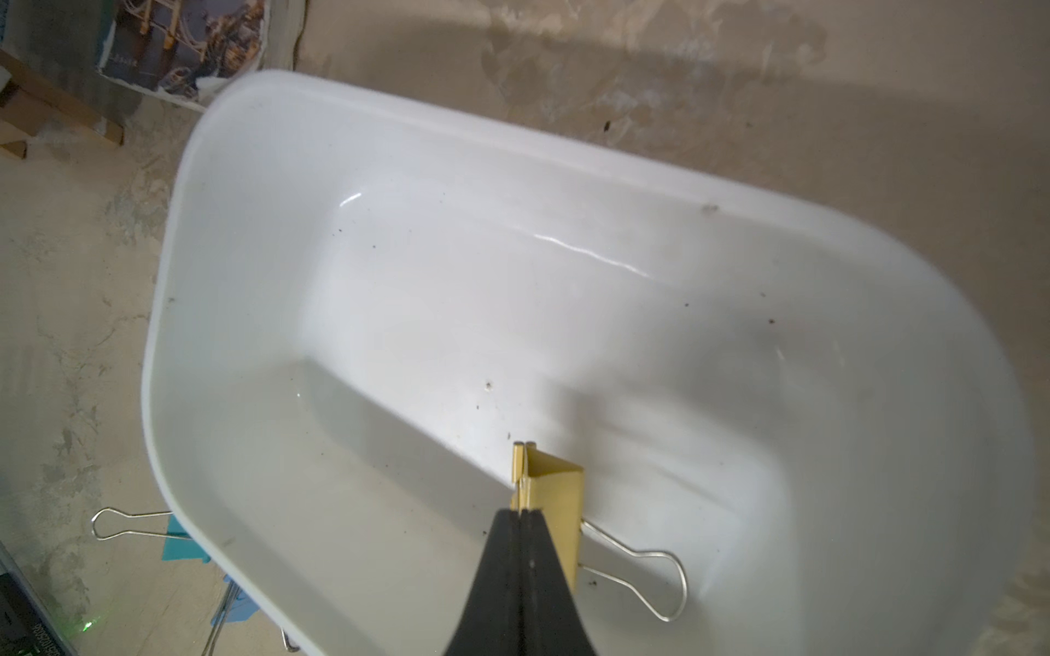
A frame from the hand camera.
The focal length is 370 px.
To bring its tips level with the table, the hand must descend seven centimetres.
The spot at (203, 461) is five centimetres above the table.
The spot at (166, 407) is six centimetres above the table.
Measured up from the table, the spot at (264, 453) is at three centimetres.
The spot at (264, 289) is three centimetres above the table.
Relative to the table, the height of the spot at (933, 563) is six centimetres.
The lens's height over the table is fifteen centimetres.
